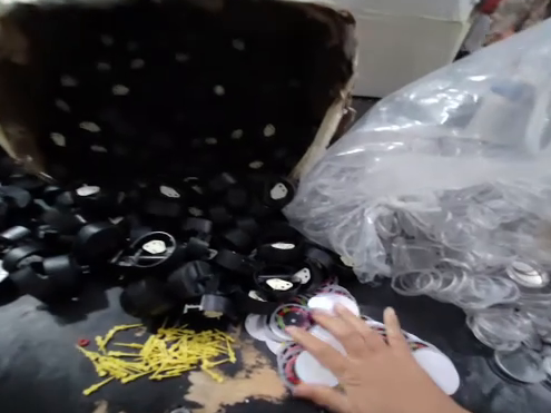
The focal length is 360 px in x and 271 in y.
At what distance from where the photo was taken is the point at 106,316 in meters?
0.358

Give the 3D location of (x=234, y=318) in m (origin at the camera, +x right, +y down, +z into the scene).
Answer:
(-0.041, 0.154, 0.359)

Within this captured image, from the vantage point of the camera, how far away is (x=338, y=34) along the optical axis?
0.370 meters

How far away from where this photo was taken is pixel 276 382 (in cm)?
31.4

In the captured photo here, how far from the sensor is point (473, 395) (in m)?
0.323

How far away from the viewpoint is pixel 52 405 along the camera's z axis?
0.937 ft

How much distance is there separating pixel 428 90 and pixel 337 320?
12.13 inches

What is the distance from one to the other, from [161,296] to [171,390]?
10.7 cm

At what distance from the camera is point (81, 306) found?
0.364 metres

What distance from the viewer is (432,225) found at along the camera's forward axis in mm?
453

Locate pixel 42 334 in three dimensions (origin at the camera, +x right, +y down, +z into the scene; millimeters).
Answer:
(-222, 165, 337)

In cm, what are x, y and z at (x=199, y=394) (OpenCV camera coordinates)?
(-6.6, 21.9, 30.2)

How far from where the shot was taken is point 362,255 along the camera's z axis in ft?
1.254

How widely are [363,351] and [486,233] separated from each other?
0.253 metres

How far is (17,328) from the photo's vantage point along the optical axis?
33.9 centimetres

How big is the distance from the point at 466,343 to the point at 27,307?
459 millimetres
